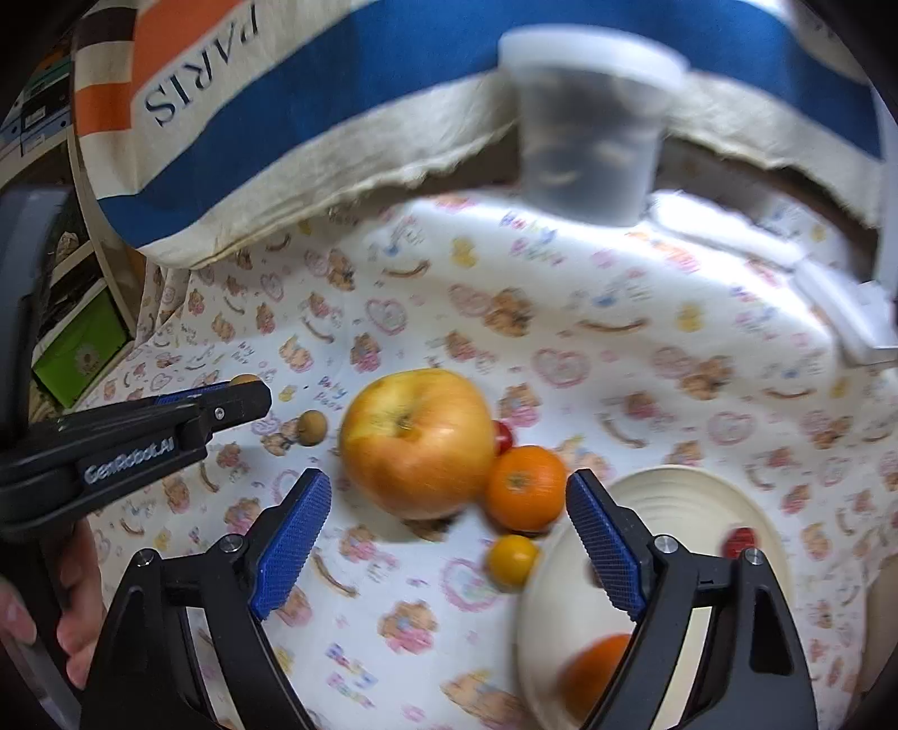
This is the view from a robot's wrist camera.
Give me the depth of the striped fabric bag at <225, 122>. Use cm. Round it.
~15cm
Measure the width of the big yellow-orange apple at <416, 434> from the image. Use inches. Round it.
~3in
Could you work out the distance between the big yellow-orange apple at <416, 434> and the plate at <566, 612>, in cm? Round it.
~13cm
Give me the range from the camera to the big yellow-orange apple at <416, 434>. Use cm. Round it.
~15cm
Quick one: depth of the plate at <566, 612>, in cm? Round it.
~15cm
